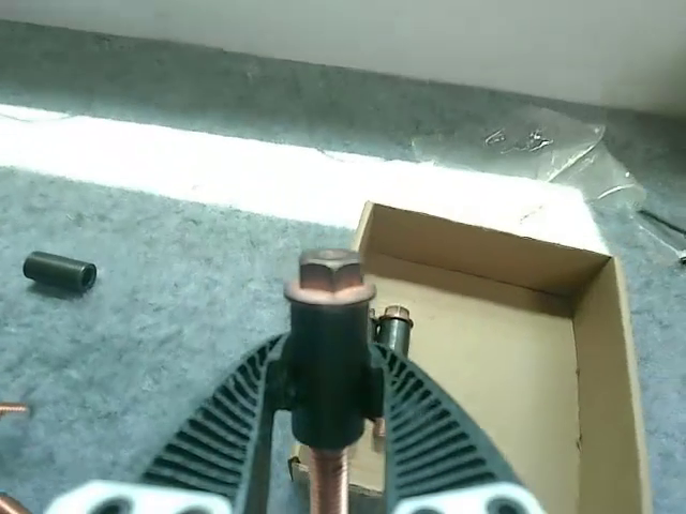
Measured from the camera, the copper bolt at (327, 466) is 0.121 metres away.
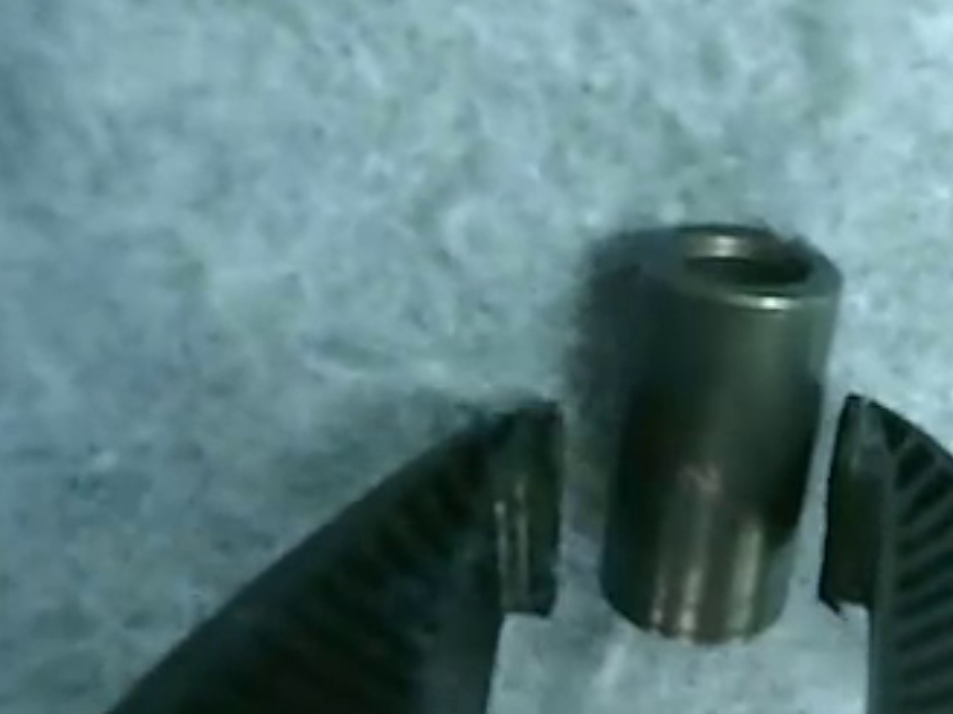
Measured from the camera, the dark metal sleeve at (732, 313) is 0.107 metres away.
